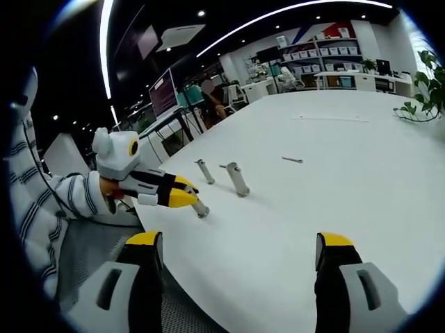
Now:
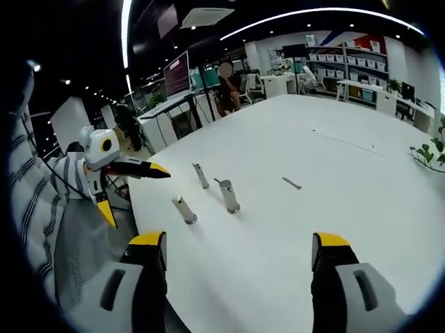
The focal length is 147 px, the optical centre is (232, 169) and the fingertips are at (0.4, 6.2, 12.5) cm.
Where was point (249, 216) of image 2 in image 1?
[260, 195]
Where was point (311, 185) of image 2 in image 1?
[310, 158]
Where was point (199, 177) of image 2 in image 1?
[204, 174]
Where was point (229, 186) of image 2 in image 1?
[236, 166]
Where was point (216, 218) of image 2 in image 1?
[228, 206]
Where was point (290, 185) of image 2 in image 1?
[290, 161]
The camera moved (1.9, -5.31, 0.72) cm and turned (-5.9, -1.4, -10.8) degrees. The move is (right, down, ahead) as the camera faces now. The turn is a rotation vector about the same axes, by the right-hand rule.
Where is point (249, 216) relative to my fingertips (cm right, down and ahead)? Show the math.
Match in image 1: (260, 195)
Lens distortion: small
Corrected for the turn = (260, 195) rotated by (5.9, 1.4, 10.8) degrees = (259, 185)
Disparity in y = 185 − 216 = -31 px
Pixels from centre = 185 − 169 = 16 px
Depth = (focal length × move down − pixels from centre × move ahead) / disparity = (147 × (-5.31) − 16 × 0.72) / (-31) = (-780.57 − 11.52) / (-31) = -792.09 / (-31) = 25.6 cm
Right of the camera ≈ 3.2 cm
Down from the camera ≈ 8.4 cm
From the fingertips = (right, down, depth) − fingertips = (3.2, 8.4, 25.6) − (0.4, 6.2, 12.5) = (2.8, 2.2, 13.1) cm
Is that point where the fingertips would close? no
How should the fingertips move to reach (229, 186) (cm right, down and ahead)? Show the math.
Match in image 1: (236, 166)
Lens distortion: small
Corrected for the turn = (236, 166) rotated by (5.9, 1.4, 10.8) degrees = (242, 152)
Disparity in y = 152 − 186 = -34 px
Pixels from centre = 152 − 169 = -17 px
Depth = (focal length × move down − pixels from centre × move ahead) / disparity = (147 × (-5.31) − (-17) × 0.72) / (-34) = (-780.57 − (-12.24)) / (-34) = -768.33 / (-34) = 22.6 cm
Right of the camera = (x − centre x) × depth / focal length = (229 − 232) × 22.6 / 147 = -0.5 cm
Down from the camera = (y − centre y) × depth / focal length = (186 − 169) × 22.6 / 147 = 2.6 cm
From the fingertips = (right, down, depth) − fingertips = (-0.5, 2.6, 22.6) − (0.4, 6.2, 12.5) = (-0.9, -3.6, 10.1) cm
Is that point where the fingertips would close? no
